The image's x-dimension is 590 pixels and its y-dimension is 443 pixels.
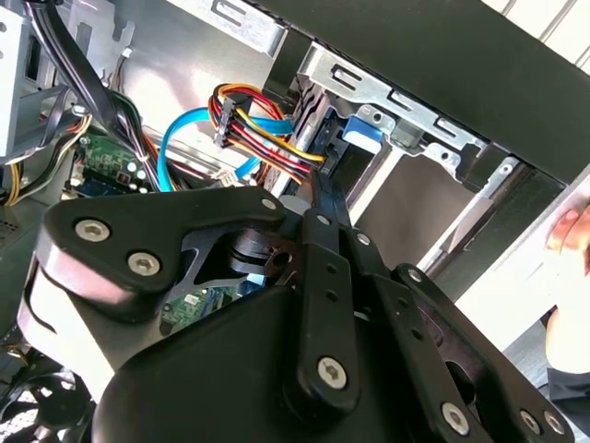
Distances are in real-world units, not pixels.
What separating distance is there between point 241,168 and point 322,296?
0.677ft

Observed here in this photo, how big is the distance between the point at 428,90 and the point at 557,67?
0.05 meters

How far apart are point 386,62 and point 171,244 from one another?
10.0cm

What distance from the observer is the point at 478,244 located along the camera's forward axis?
6.48 inches

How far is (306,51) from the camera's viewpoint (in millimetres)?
132

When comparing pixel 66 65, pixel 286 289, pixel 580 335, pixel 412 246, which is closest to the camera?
pixel 286 289

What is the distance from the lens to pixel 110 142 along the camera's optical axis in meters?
0.31

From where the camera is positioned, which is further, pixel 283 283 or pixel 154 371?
pixel 283 283

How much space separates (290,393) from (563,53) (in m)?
0.35

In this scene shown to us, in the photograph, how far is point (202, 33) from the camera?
280 millimetres

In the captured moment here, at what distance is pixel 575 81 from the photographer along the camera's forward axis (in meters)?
0.13

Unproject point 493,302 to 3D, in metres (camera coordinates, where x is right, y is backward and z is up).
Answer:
(0.227, -0.411, -0.094)

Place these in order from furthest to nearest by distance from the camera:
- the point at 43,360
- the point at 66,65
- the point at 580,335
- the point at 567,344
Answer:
the point at 567,344, the point at 580,335, the point at 43,360, the point at 66,65

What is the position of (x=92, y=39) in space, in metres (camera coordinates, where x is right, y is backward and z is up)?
(-0.127, -0.228, 0.114)

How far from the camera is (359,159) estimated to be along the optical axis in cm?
16.9

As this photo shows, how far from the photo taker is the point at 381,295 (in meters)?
0.09

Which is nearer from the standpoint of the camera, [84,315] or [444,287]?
[84,315]

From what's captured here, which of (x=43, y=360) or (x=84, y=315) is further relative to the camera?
(x=43, y=360)

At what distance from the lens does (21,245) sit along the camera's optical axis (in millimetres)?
314

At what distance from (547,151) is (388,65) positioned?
74 mm

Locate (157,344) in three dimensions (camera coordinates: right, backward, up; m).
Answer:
(-0.024, -0.064, -0.022)

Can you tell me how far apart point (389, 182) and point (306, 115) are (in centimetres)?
13.1

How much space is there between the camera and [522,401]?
0.08m
